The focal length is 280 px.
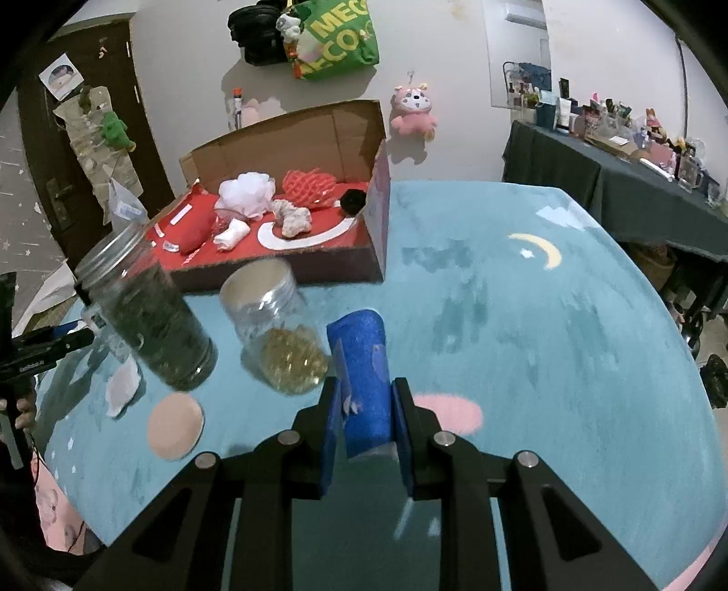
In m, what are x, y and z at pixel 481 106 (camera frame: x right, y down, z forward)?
(0.484, -0.873, 0.843)

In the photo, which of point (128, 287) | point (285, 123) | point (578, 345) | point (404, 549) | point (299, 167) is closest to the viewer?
point (404, 549)

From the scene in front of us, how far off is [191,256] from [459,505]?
41.3 centimetres

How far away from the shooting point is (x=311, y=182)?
13.10 inches

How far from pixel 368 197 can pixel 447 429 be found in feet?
0.55

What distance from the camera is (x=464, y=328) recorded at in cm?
19.1

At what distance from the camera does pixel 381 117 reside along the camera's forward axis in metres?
0.32

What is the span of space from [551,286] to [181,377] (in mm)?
312

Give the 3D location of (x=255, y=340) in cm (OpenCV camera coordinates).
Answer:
(-5.8, 1.3, 14.0)

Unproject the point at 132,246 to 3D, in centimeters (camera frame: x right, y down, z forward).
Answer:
(-13.6, -4.1, 11.7)

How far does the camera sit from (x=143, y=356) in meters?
0.15

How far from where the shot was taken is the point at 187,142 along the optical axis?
1061 millimetres

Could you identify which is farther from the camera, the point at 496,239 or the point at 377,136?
the point at 377,136

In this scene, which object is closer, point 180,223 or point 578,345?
point 578,345

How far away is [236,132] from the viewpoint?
359mm

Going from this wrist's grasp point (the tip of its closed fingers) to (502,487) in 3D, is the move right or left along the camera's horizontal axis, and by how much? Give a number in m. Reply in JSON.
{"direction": "right", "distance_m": 0.038}

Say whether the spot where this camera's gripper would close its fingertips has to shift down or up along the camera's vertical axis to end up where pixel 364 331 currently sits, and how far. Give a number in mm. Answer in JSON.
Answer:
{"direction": "up", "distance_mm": 29}

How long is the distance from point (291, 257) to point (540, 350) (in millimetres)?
201

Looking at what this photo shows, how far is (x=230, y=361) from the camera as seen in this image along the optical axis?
199 mm

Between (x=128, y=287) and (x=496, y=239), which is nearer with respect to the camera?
(x=128, y=287)

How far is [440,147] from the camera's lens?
1.02 metres

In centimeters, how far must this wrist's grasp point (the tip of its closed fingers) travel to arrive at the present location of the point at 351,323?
3.4

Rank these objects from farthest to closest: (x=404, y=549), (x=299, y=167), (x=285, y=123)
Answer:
(x=299, y=167) → (x=285, y=123) → (x=404, y=549)

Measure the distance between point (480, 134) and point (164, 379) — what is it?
4.279ft

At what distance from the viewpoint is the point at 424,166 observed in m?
1.10

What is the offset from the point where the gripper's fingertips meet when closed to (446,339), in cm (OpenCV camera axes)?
(5.5, -2.0, 5.7)

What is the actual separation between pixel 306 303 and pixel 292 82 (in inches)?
47.12
